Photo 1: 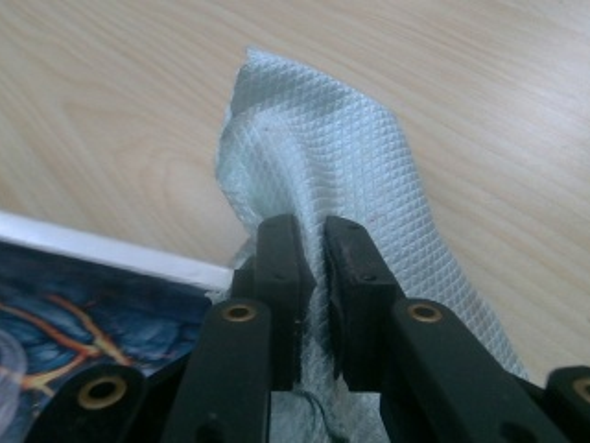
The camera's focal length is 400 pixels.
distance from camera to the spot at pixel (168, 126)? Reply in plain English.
Roughly 21.9 cm from the viewpoint.
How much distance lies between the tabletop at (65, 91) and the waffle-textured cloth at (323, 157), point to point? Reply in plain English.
19.6 cm
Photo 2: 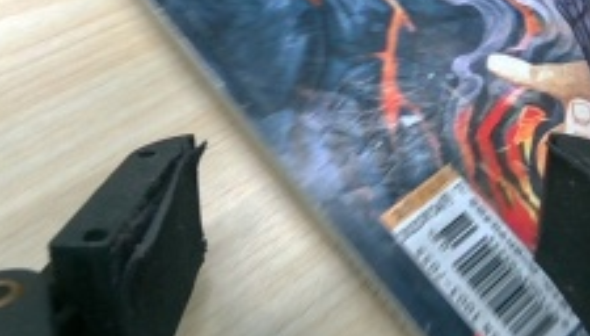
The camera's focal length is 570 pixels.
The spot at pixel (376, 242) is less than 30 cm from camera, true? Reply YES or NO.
YES
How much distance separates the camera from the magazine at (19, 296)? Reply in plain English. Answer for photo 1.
Maybe 16.1 cm.
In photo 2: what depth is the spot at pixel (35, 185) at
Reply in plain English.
The spot at pixel (35, 185) sits about 12.0 cm away.
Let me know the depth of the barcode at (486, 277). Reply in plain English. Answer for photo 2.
The barcode at (486, 277) sits about 10.9 cm away.
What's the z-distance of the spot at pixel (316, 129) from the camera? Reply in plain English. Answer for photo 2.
Close to 12.1 cm.
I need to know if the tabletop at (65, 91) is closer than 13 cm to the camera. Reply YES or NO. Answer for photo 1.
NO
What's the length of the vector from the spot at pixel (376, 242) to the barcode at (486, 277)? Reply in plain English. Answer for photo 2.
It comes to 2.2 cm.
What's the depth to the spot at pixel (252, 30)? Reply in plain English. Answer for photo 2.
13.1 cm or so.
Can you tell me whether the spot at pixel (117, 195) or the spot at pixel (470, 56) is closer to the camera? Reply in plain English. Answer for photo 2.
I'd say the spot at pixel (117, 195).
